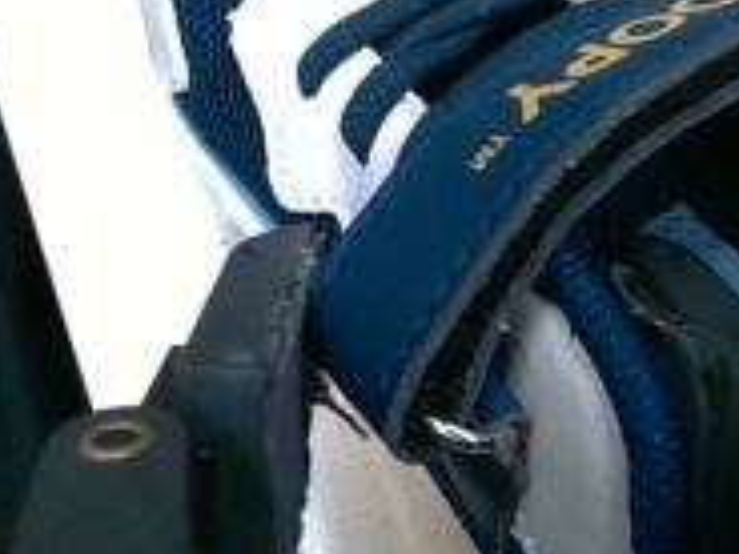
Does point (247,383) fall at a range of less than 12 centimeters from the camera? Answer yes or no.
yes
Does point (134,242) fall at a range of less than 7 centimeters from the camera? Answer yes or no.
no
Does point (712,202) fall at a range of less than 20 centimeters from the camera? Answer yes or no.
yes
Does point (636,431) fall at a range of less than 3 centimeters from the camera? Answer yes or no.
no
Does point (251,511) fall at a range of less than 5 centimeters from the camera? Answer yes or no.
no
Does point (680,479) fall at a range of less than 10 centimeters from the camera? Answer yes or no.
yes
